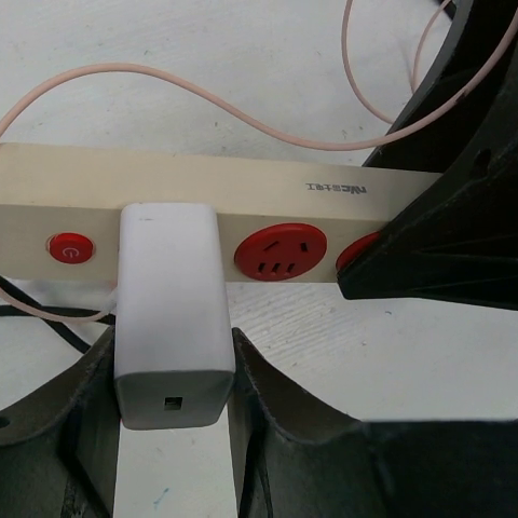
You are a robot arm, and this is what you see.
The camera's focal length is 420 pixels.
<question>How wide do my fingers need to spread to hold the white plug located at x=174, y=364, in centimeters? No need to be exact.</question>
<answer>3 centimeters</answer>
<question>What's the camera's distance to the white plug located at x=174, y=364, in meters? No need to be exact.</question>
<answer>0.10 meters</answer>
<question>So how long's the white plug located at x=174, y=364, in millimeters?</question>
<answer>69 millimeters</answer>
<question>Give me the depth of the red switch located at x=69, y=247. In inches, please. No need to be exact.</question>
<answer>6 inches</answer>
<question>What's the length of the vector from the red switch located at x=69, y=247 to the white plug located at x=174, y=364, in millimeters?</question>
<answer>65 millimeters</answer>
